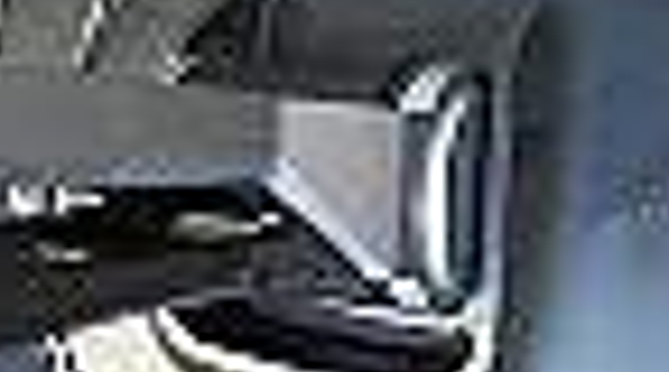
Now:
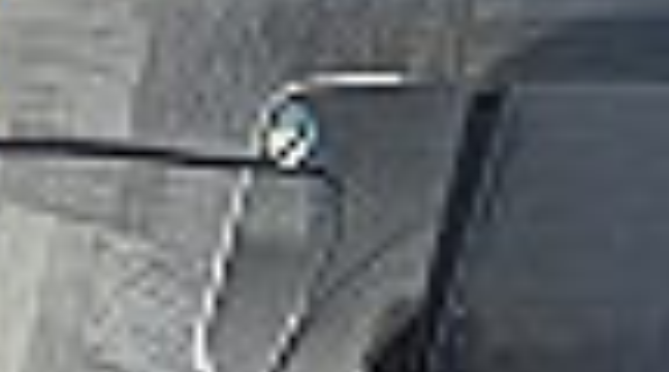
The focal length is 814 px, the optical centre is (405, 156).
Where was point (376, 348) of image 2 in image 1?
[193, 45]
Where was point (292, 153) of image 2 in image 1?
out of view
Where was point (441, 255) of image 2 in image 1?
out of view
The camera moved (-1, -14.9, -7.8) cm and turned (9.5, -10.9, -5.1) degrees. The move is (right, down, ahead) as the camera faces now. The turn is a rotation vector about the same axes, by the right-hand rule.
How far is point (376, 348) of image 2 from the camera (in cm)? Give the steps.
Same point in image 1: (193, 45)
Lens distortion: small
With the camera's turn undone = (193, 45) rotated by (-9.5, 10.9, 5.1) degrees = (358, 171)
Parallax in y = 171 - 348 = -177 px
Pixels from centre = 171 - 156 = 15 px
Depth = (focal length × move down - pixels from centre × move ahead) / parallax = (814 × (-14.9) - 15 × (-7.8)) / (-177) = (-12128.6 - (-117)) / (-177) = -12011.6 / (-177) = 67.9 cm
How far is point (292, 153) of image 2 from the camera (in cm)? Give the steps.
Same point in image 1: out of view, so can't triangulate
Depth by eye ≈ 76.1 cm
